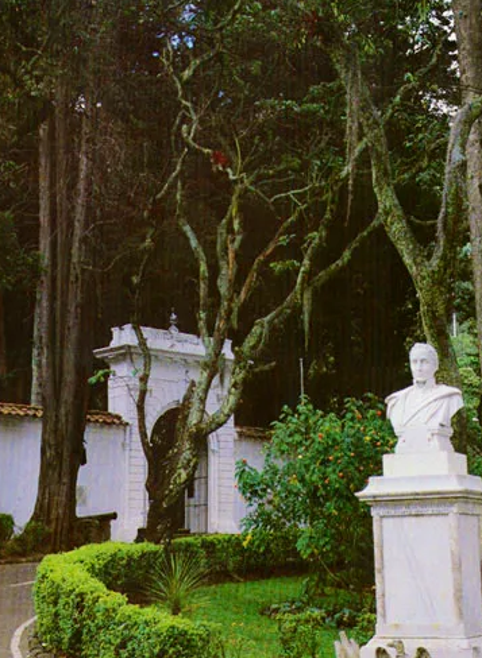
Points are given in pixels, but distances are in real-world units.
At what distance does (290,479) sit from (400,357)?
11.5 meters

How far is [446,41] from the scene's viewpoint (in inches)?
806

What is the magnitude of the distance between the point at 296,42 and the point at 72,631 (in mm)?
12127

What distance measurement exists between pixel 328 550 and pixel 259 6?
11026mm

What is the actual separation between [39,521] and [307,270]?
347 inches

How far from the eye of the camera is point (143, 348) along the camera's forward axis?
18.4m

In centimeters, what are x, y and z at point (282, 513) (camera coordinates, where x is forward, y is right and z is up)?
(1499, 63, -274)

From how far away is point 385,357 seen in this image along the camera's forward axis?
2516cm

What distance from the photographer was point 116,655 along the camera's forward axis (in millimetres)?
10309

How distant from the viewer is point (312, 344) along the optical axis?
1005 inches

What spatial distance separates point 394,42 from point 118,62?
246 inches

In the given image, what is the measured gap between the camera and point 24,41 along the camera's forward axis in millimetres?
20865

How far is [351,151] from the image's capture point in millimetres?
17644

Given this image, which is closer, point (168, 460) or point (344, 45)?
point (344, 45)

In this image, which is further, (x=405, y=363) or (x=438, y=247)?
(x=405, y=363)

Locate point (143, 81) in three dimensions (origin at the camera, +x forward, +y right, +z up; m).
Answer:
(22.90, -2.25, 5.74)

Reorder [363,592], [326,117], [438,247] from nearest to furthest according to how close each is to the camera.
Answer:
[438,247], [363,592], [326,117]

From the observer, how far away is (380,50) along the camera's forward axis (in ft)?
58.7

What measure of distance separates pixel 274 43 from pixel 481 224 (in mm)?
11256

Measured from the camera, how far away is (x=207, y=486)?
89.9ft

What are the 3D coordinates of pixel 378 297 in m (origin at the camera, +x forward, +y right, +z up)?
(25.10, 3.48, 0.80)

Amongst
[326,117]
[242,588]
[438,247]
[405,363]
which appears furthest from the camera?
[405,363]

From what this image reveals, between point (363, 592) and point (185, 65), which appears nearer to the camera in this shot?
point (363, 592)
